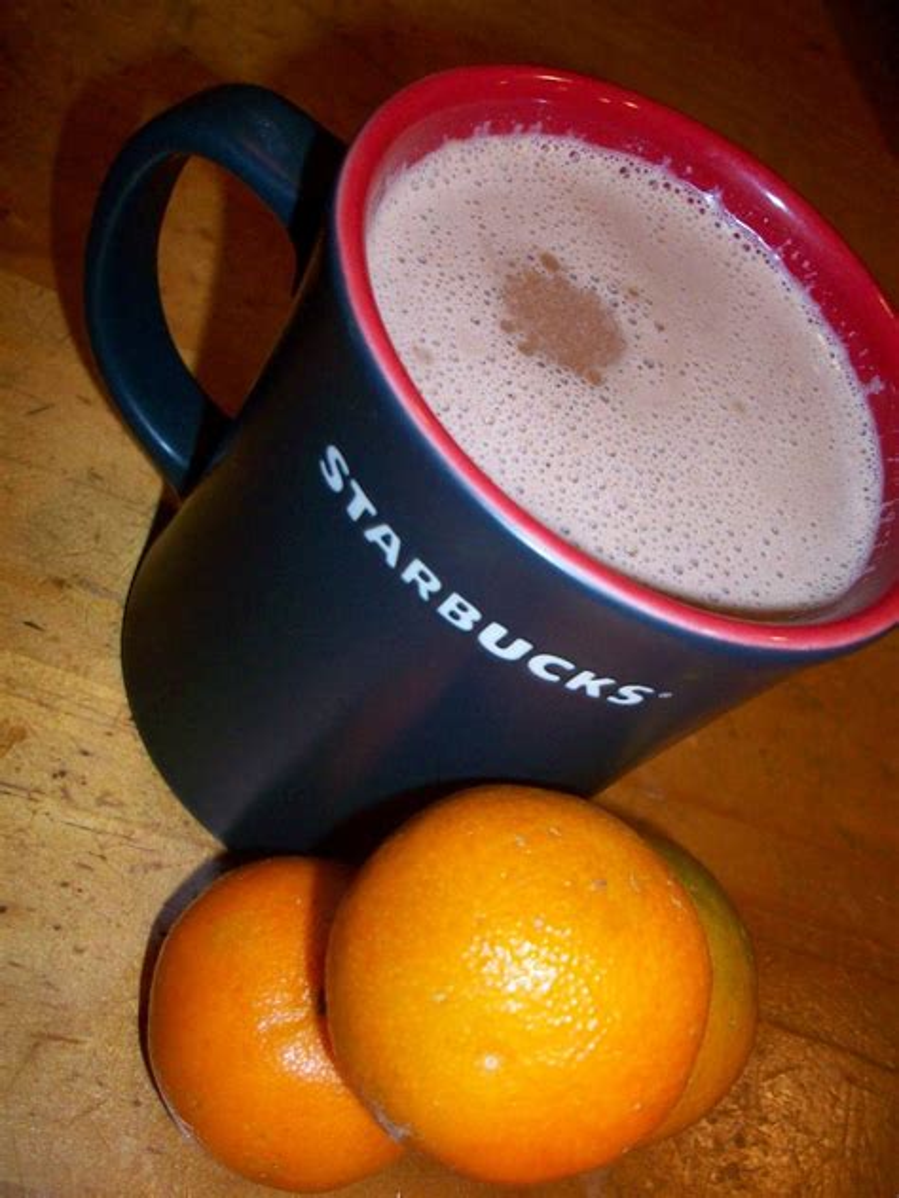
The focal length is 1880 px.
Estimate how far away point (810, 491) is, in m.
0.295
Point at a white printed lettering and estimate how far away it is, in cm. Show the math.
Location: (463, 605)
Edges: (319, 469), (638, 704)
Apparent size = √((638 − 319)² + (704 − 469)²) = 396 px
Real size ≈ 5.4 cm
Depth = focal length × real size ÷ apparent size = 1880 × 5.4 ÷ 396 = 25.6 cm
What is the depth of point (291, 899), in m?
0.301
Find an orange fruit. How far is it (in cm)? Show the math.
Location: (516, 986)
Edges: (463, 793), (569, 1172)
Apparent size = √((569 − 463)² + (1172 − 793)²) = 394 px
Real size ≈ 5.6 cm
Depth = focal length × real size ÷ apparent size = 1880 × 5.6 ÷ 394 = 26.7 cm
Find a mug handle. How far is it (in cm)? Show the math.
Location: (135, 243)
Edges: (131, 429), (249, 88)
Apparent size = √((249 − 131)² + (429 − 88)²) = 361 px
Real size ≈ 5.6 cm
Depth = focal length × real size ÷ apparent size = 1880 × 5.6 ÷ 361 = 29.2 cm
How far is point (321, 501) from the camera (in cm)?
26.3
